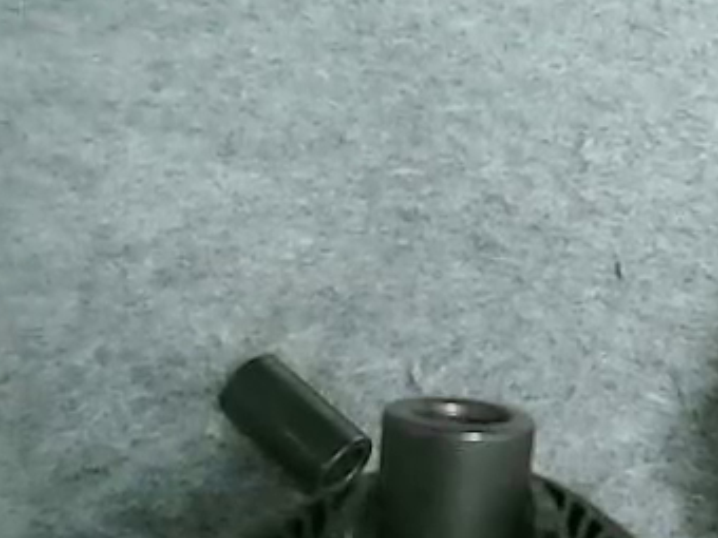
The distance from the camera to the spot at pixel (227, 507) is twenty-one centimetres.
From the lens, the spot at pixel (353, 252) is about twenty-seven centimetres away.
Between the spot at pixel (150, 102) and the spot at pixel (3, 309), the one that comes first in depth is the spot at pixel (3, 309).
The spot at pixel (486, 243) has a depth from the camera of twenty-eight centimetres.
Of the spot at pixel (649, 385) and the spot at pixel (488, 233), the shallower in depth is the spot at pixel (649, 385).
